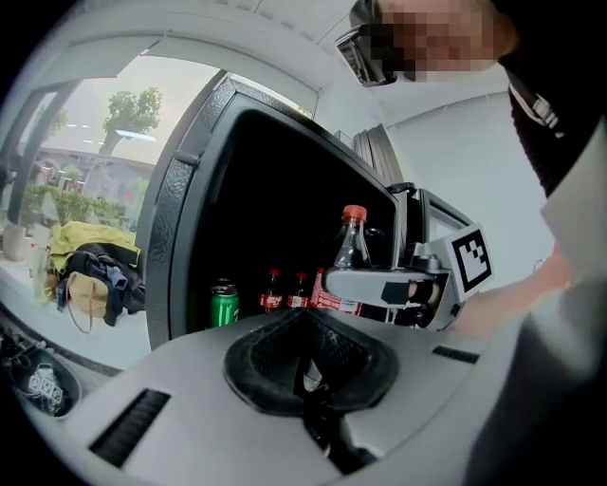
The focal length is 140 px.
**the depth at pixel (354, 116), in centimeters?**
I'd estimate 109.3 cm.

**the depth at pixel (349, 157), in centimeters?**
I'd estimate 18.8 cm.

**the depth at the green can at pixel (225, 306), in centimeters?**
I'd estimate 21.9 cm.

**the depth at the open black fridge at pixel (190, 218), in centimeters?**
I'd estimate 9.2 cm.

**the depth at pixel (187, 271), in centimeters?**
I'd estimate 9.1 cm.

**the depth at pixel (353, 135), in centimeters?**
I'd estimate 103.7 cm.

